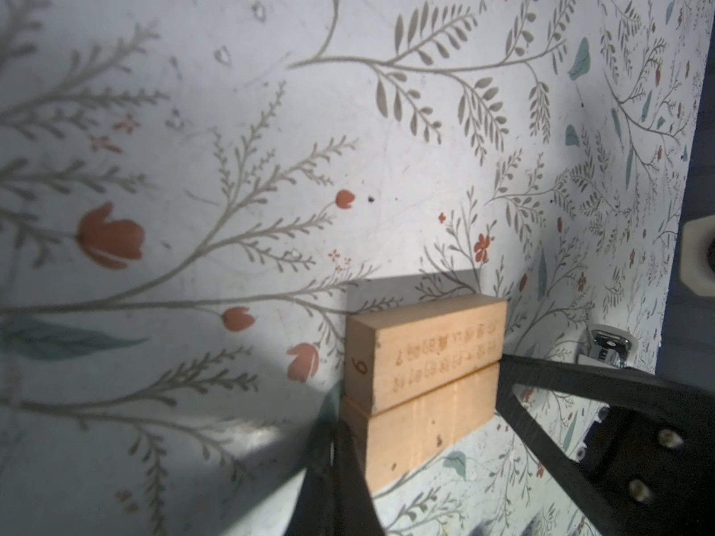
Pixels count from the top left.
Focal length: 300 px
Q1. Tell me: the spot at (405, 199) or the spot at (95, 374), which is nearer the camera? Format: JSON
A1. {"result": "spot at (95, 374)"}

Q2. Now find how far the spot at (78, 487) is from the spot at (405, 199). Use cm. Format: JSON
A2. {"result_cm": 11.0}

Q3. From where the camera stands, is the spot at (555, 19) or the spot at (364, 33) closer? Format: JSON
A3. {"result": "spot at (364, 33)"}

